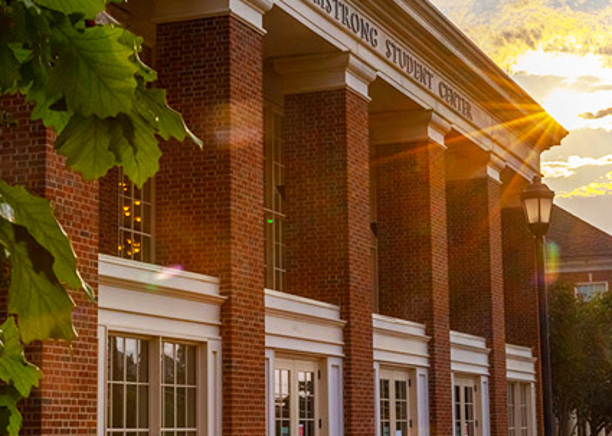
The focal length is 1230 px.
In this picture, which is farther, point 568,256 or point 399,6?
point 568,256

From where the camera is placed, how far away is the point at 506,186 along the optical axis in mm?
35523

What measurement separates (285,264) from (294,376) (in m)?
3.10

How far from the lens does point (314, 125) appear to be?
23421mm

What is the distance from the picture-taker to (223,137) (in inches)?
742

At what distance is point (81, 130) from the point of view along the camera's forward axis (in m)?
3.39

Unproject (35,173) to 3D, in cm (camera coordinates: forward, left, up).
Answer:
(1484, 322, 53)

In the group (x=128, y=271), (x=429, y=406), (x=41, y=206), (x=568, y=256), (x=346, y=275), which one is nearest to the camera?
(x=41, y=206)

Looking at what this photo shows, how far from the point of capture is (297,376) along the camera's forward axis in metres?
21.6

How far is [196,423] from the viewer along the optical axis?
60.0 ft

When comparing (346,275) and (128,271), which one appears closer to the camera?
(128,271)

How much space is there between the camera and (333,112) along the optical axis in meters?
23.2

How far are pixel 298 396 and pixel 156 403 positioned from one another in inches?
190

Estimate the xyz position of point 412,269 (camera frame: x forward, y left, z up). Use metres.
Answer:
(27.51, -2.38, -1.16)

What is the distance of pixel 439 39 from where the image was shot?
2731 centimetres

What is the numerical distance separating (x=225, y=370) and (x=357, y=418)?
510 centimetres

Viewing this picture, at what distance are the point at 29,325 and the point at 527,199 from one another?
51.9 feet

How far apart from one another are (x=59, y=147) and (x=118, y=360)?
1362 centimetres

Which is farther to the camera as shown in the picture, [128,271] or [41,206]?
[128,271]

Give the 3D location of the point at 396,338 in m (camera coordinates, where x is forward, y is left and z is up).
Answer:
(25.62, -1.89, -2.51)

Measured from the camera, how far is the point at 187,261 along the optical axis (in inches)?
753

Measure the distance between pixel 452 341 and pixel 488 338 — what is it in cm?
288

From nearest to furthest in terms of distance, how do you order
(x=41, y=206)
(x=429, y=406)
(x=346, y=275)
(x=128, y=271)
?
1. (x=41, y=206)
2. (x=128, y=271)
3. (x=346, y=275)
4. (x=429, y=406)
